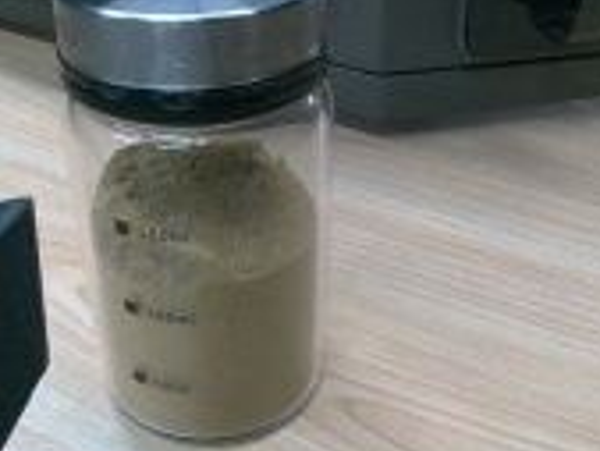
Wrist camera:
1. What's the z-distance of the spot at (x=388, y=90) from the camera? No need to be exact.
31 cm
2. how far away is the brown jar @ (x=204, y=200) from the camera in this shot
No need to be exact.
16 cm
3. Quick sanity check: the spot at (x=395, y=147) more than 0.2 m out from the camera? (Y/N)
Y
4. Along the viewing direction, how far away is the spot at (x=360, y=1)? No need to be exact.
30 cm
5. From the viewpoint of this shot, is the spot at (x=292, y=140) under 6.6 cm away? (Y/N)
N
